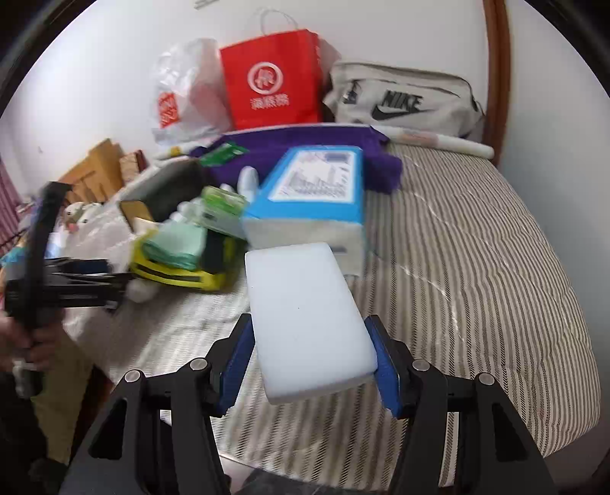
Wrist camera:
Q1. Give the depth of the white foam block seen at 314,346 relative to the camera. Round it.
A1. 9 cm

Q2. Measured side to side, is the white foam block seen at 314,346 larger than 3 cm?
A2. Yes

